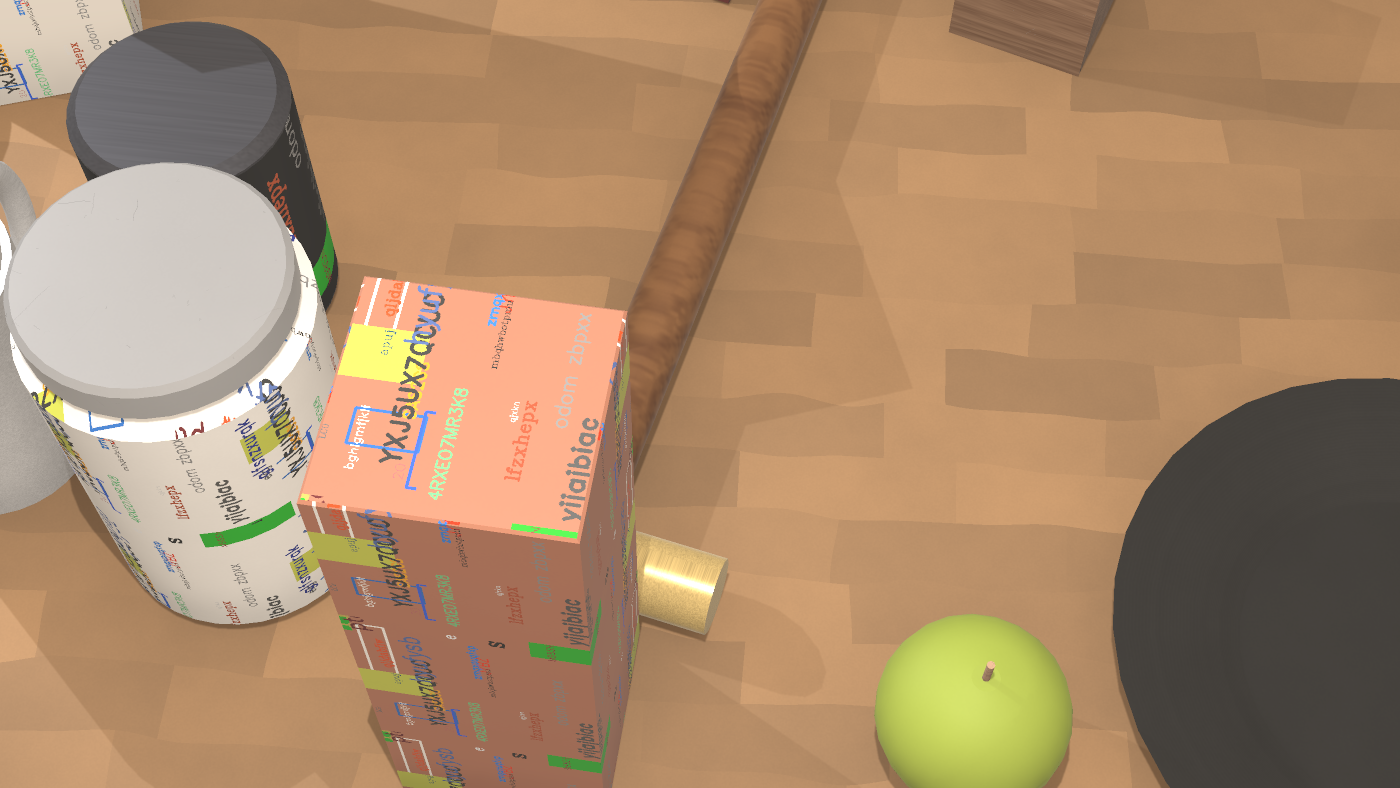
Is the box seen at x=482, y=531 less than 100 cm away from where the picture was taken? Yes
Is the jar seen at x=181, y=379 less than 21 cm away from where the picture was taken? No
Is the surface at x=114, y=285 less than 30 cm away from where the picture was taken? No
